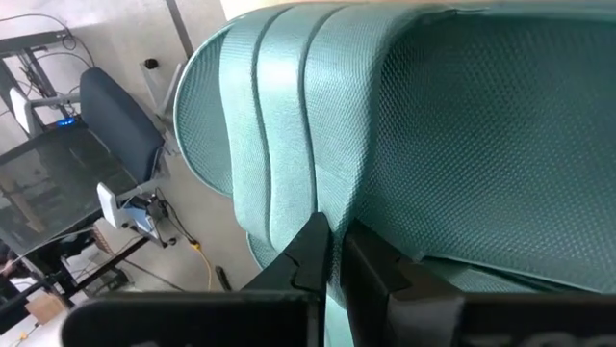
Between point 115,254 and point 335,217, which is further from where the shot was taken? -> point 115,254
What distance separates point 74,48 from the camera (cm)? Just the number. -> 231
If I'm looking through this camera, how far away is point 401,268 (cm)? Just the number. -> 7
Depth estimate for point 146,226, please. I need it in cm. Just the number. -> 300
Which is nearer to us in this shot, point 307,190 or point 92,175? -> point 307,190
What is the Euclidean distance between point 115,254 and point 401,268 (cm)? Just the number. -> 400
